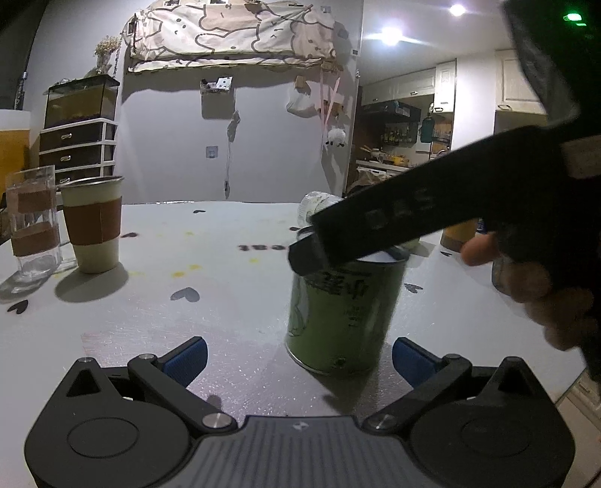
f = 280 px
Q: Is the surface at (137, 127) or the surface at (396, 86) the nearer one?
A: surface at (137, 127)
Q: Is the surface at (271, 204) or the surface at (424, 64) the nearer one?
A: surface at (271, 204)
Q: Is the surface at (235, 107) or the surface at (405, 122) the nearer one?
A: surface at (235, 107)
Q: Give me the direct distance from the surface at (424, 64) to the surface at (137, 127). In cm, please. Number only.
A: 237.3
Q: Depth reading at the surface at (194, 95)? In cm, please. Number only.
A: 98.6
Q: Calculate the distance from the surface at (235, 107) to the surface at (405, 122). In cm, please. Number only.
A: 263.2
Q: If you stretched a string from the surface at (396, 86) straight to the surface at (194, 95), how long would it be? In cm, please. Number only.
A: 238.9
